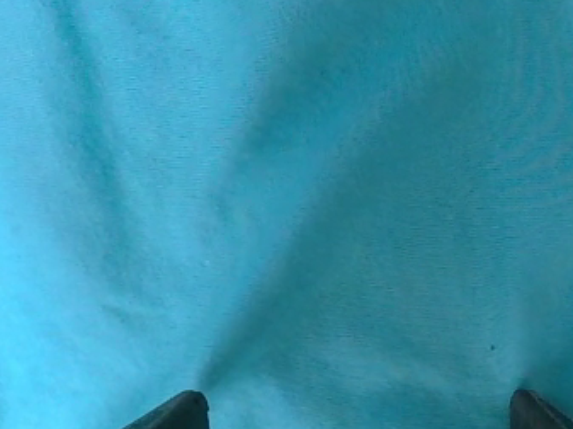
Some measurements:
### The gripper tips — how far from the cloth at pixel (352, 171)? (in meters)
The cloth is 0.051 metres away.

